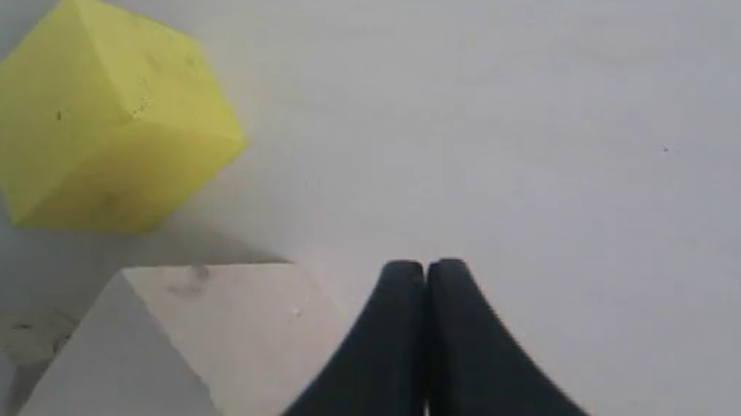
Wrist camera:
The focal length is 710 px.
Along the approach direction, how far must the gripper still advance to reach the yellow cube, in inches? 4.6
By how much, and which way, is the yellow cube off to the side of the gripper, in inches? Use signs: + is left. 3.9
